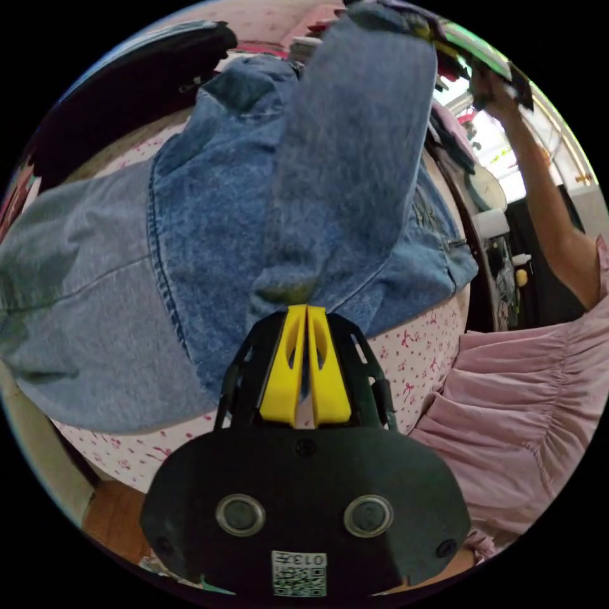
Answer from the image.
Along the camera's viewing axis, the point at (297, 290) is 16.5 cm out.
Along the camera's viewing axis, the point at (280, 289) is 15.9 cm out.
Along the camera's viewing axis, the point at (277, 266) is 16.4 cm out.
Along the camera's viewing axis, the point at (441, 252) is 30.9 cm out.
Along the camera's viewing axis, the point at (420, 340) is 27.0 cm out.
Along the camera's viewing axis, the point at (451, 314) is 33.4 cm out.
